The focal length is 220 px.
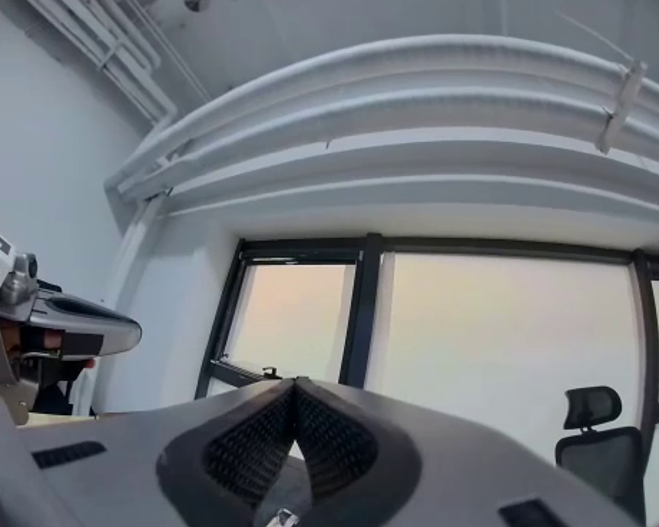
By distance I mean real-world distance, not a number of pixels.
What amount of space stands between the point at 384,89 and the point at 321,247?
1.04 meters

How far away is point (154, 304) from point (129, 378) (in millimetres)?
528

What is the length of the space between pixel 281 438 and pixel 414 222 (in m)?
1.02

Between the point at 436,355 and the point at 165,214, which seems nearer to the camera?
the point at 436,355

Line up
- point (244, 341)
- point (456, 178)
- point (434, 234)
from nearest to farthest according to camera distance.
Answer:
1. point (456, 178)
2. point (434, 234)
3. point (244, 341)

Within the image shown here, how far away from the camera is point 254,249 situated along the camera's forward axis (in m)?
1.37

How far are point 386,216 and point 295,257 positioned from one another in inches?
22.11

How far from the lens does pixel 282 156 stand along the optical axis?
104.3cm

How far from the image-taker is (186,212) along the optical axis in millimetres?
1394

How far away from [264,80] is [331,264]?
3.012 ft

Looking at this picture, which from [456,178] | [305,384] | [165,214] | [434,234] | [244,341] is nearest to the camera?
[305,384]

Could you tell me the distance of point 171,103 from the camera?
129.7 centimetres

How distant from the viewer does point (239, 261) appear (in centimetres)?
136.9

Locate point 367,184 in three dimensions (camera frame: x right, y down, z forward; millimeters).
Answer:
(179, -365, 972)

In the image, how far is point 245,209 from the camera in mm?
1164

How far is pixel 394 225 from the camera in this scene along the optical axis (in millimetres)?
1032

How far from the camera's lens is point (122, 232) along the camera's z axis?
1.35 metres

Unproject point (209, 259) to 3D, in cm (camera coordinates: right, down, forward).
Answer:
(-71.9, -2.6, 118.1)

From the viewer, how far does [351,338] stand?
956mm

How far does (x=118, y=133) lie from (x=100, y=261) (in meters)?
1.15

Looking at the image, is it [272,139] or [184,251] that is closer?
[272,139]

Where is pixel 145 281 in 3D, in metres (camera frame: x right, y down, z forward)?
(-1.332, 0.121, 1.237)

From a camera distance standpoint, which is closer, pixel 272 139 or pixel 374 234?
pixel 272 139
